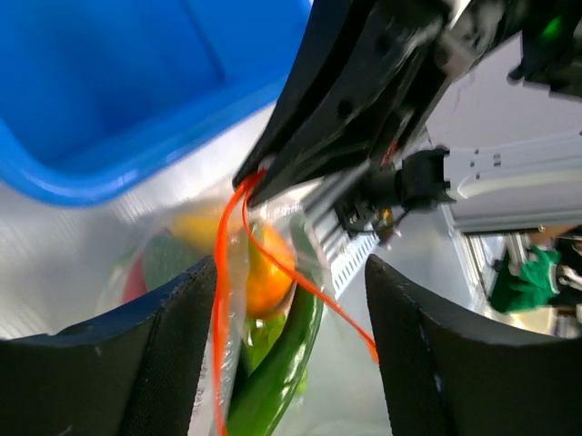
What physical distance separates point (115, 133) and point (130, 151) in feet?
0.342

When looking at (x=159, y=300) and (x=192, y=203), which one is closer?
(x=159, y=300)

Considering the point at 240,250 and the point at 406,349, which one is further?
the point at 240,250

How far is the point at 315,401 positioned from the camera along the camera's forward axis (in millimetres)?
478

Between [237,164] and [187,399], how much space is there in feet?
1.129

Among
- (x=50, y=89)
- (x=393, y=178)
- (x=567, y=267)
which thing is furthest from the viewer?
(x=567, y=267)

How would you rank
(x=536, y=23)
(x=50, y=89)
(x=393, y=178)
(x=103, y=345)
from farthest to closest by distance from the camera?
(x=393, y=178), (x=50, y=89), (x=536, y=23), (x=103, y=345)

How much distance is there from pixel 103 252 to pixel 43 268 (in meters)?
0.046

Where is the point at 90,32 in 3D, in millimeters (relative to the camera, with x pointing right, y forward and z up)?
(-178, 309, 162)

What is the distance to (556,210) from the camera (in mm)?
740

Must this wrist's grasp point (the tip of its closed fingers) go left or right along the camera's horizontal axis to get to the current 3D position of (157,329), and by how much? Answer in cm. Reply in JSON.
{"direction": "left", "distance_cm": 3.1}

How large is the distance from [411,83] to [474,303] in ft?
3.066

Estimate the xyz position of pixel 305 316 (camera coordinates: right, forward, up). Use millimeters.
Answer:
(7, 209, -59)

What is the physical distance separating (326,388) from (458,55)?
470 millimetres

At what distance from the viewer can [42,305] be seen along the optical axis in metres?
0.271

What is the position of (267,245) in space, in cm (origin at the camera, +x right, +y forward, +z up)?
(-1.5, 20.8, -1.7)

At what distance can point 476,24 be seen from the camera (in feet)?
0.465

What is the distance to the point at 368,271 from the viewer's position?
148 mm

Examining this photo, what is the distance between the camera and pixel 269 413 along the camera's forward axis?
18.1 centimetres

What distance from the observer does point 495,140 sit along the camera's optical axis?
0.743 m

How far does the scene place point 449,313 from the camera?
86 millimetres

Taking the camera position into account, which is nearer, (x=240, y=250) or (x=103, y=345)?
(x=103, y=345)

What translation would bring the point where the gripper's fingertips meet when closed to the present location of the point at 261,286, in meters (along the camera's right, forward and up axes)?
(-0.017, 0.055, -0.023)

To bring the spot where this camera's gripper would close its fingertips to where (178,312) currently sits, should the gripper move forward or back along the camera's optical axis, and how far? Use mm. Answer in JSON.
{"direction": "back", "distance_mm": 50}

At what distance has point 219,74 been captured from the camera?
41.6cm

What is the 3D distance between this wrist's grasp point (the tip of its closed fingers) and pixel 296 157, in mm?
57

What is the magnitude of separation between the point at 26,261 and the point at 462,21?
32.1 centimetres
